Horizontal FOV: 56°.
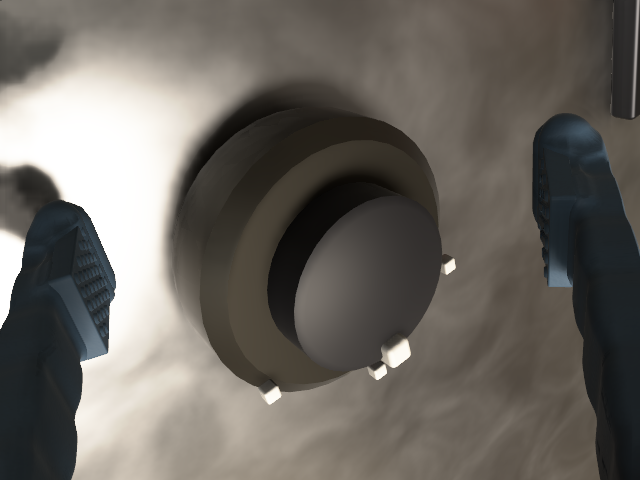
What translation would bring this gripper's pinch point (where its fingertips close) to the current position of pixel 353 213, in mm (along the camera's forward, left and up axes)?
(15, -13, -2)

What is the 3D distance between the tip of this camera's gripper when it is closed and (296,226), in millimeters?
23

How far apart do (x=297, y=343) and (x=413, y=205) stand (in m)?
0.061

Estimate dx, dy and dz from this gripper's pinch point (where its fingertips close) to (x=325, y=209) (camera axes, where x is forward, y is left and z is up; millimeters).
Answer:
(19, -4, 0)

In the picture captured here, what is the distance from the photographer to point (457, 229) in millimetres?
307

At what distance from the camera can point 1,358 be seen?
0.122m

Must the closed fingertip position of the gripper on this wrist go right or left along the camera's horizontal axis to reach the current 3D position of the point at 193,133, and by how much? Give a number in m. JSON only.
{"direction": "left", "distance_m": 0.041}

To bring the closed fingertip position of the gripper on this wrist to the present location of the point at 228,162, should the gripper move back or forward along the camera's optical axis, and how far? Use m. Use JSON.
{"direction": "forward", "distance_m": 0.024}

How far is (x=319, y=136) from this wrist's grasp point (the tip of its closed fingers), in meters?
0.033

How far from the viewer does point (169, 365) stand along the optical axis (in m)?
0.233

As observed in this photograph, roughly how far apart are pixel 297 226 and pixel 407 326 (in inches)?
2.39

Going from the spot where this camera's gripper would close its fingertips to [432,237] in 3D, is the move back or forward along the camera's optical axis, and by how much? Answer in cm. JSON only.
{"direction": "forward", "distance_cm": 3.9}

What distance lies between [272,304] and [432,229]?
62 mm

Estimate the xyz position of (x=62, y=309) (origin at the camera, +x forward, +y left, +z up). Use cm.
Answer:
(14.3, 6.1, -1.7)

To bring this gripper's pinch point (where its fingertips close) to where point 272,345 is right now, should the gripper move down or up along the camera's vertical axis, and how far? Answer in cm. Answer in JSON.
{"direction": "down", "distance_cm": 4.8}

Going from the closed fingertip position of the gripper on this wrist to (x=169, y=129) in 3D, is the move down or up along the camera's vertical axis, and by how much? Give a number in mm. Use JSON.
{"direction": "up", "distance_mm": 27}

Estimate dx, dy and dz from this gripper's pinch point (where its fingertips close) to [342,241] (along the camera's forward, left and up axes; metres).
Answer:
(0.014, -0.009, -0.011)

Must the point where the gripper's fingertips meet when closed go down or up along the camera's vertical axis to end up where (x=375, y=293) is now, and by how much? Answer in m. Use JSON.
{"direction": "down", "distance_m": 0.029}

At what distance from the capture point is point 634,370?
0.090 m

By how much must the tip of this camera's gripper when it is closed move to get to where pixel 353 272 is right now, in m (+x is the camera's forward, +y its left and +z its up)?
(0.022, -0.013, -0.021)
